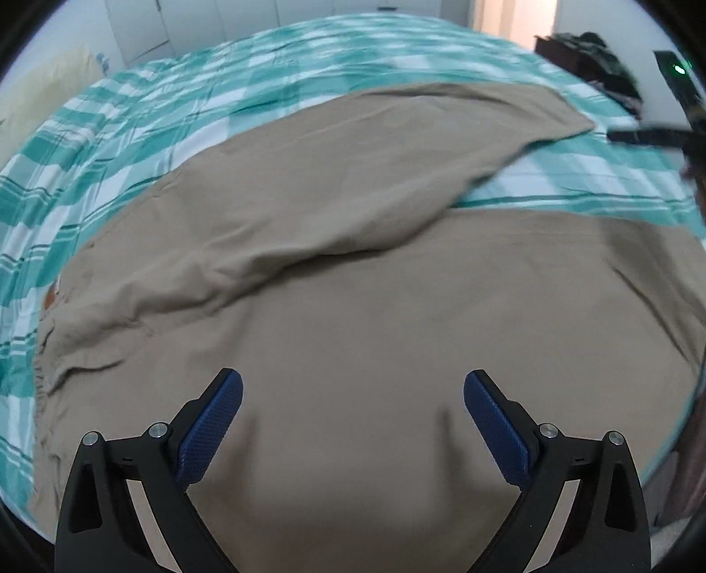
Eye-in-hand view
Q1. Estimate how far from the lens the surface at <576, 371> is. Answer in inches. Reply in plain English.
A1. From the lens, the surface at <576, 371> is about 5.1 in away.

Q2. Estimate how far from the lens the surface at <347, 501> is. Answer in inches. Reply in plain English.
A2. From the lens, the surface at <347, 501> is about 4.2 in away.

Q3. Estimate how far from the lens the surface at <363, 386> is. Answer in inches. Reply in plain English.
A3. From the lens, the surface at <363, 386> is about 5.6 in away.

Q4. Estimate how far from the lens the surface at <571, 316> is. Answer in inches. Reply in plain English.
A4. From the lens, the surface at <571, 316> is about 5.9 in away.

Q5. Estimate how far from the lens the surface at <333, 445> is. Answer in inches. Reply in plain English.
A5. From the lens, the surface at <333, 445> is about 5.0 in away.

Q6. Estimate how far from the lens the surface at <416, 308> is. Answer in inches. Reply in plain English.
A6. From the lens, the surface at <416, 308> is about 6.3 in away.

